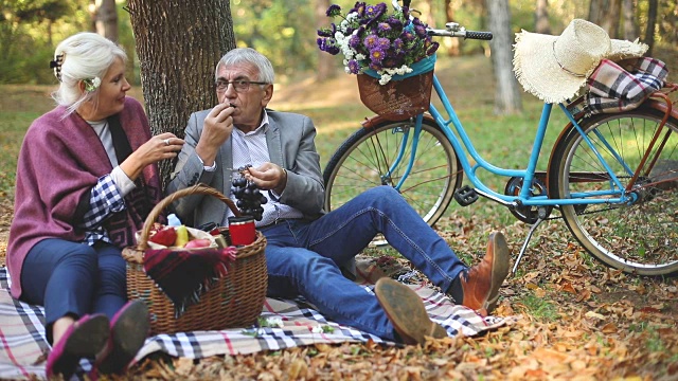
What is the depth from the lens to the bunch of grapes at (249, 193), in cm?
336.7
